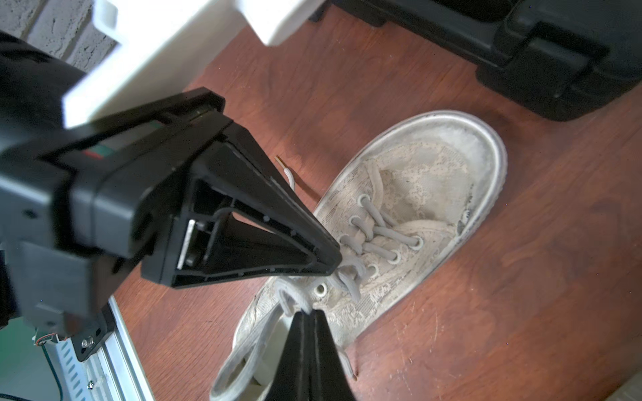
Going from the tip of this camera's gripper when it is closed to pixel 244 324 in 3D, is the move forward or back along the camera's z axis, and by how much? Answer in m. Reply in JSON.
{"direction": "forward", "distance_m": 0.066}

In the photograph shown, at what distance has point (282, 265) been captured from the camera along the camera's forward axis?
117mm

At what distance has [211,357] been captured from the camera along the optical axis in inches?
9.41

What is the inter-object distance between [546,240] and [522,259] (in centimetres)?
1.9

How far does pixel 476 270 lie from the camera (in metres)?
0.168

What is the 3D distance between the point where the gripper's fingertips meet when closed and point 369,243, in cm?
6.4

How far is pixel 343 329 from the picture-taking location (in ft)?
0.461

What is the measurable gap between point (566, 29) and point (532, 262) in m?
0.132

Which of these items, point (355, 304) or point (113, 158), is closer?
point (113, 158)

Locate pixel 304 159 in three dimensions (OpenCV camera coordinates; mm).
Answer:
(-6, -35, 225)

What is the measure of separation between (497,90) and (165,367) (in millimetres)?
408

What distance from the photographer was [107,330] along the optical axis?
0.932 feet

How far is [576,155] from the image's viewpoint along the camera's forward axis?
155 millimetres

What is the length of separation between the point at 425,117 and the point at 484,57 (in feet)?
0.184

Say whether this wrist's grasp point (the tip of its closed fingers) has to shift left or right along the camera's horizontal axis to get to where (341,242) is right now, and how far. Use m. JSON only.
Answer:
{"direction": "right", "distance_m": 0.019}

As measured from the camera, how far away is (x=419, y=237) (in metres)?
0.138

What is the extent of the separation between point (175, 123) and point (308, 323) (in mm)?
90

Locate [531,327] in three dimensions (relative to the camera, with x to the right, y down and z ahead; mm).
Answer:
(152, 84, 155)

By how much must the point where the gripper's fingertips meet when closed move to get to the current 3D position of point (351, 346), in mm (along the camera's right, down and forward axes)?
(35, 68, 97)

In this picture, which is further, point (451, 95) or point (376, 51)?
point (376, 51)

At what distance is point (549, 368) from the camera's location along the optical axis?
0.490ft

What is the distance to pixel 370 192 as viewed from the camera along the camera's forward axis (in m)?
0.152

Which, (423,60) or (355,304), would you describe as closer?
(355,304)

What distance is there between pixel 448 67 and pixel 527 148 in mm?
84

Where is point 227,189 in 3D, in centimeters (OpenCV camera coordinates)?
(-3.0, -0.3, 8.3)

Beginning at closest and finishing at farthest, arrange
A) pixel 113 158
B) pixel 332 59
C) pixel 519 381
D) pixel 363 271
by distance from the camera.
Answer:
pixel 113 158
pixel 363 271
pixel 519 381
pixel 332 59

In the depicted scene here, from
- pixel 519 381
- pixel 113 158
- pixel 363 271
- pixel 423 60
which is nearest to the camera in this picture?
pixel 113 158
